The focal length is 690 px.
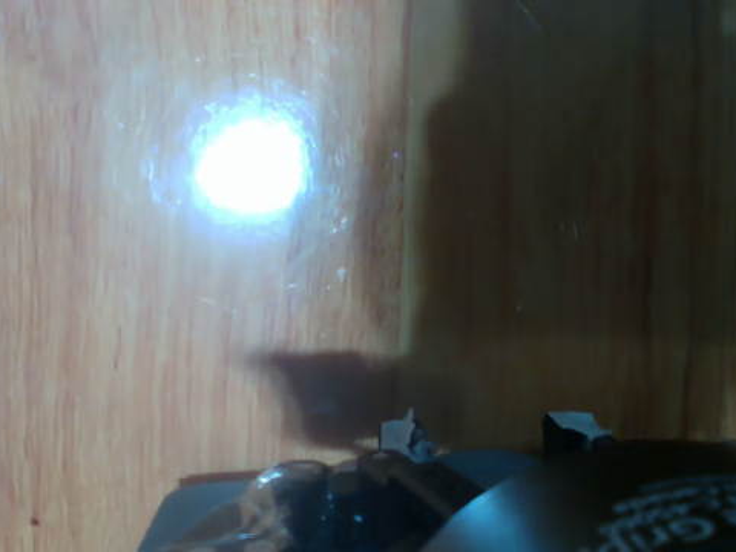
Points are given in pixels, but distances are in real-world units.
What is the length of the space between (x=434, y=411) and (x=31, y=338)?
0.136 m

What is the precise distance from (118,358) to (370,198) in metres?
0.098

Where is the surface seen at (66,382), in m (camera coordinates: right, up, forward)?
(-0.100, -0.035, 0.230)

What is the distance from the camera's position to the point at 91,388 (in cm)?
23.1

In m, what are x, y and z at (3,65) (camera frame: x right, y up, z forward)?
(-0.111, 0.064, 0.213)

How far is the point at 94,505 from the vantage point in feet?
0.779

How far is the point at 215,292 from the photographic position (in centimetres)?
22.8

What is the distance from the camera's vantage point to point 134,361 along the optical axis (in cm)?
23.0

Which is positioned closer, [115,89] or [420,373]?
[115,89]

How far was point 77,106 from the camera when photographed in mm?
216

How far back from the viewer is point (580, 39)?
0.221 m

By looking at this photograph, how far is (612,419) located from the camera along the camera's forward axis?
0.243 metres

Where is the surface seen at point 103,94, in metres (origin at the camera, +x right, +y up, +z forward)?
(-0.082, 0.056, 0.216)

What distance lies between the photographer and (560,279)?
0.234 meters

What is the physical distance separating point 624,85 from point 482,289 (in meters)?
0.079

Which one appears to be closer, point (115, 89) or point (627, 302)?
point (115, 89)

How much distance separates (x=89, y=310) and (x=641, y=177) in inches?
7.32

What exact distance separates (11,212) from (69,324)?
0.130 feet

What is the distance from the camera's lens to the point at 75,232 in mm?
222

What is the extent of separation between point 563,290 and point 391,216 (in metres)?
0.063
